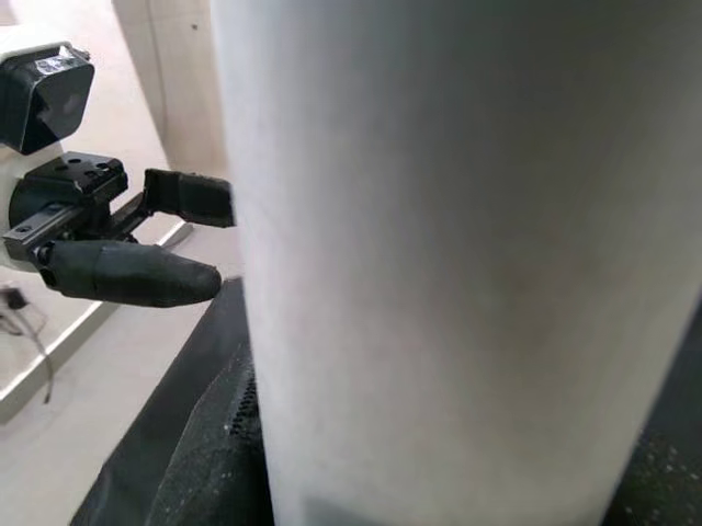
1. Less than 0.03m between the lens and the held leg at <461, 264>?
no
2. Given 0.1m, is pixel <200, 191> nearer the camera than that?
no
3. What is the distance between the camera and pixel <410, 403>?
around 0.052m
